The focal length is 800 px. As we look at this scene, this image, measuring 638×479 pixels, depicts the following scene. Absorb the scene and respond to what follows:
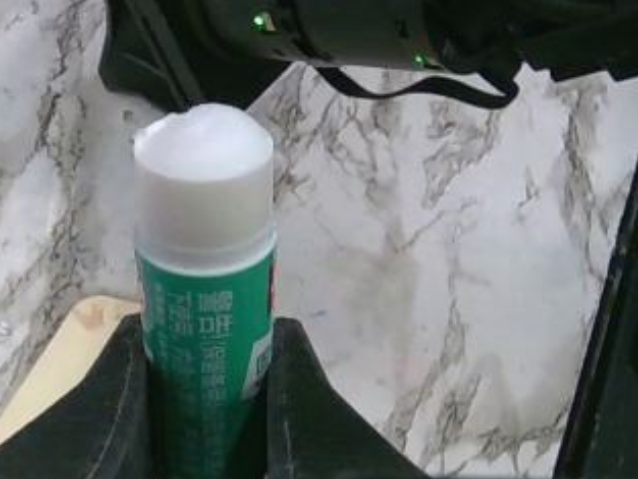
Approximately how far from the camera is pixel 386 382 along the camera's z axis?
0.399 metres

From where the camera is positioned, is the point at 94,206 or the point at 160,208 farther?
the point at 94,206

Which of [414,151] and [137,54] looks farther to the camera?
[414,151]

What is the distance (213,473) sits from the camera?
11.9 cm

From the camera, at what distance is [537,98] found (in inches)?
19.13

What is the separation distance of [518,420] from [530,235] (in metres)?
0.103

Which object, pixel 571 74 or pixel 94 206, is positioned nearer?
pixel 571 74

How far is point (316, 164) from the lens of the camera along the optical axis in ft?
1.377

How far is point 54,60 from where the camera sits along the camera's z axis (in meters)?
0.383

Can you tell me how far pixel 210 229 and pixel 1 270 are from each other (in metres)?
0.284

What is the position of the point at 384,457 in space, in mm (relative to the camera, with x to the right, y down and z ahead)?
(7, 22, 83)

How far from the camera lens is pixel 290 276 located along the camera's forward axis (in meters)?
0.397

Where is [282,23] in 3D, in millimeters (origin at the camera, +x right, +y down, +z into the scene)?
(-12, -71, 260)

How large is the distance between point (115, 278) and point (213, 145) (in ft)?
0.946

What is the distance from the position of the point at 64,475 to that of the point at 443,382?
0.349 m

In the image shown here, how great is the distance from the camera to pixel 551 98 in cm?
49.0

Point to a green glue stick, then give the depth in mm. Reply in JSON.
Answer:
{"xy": [202, 288], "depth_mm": 98}

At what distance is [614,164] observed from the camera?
1.619ft
